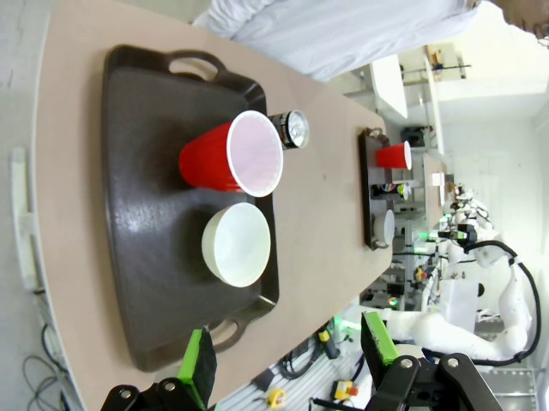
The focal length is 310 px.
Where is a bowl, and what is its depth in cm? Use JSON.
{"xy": [237, 244], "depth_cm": 43.0}
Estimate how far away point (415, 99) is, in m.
4.12
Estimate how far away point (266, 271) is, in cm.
53.4
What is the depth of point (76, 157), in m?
0.30
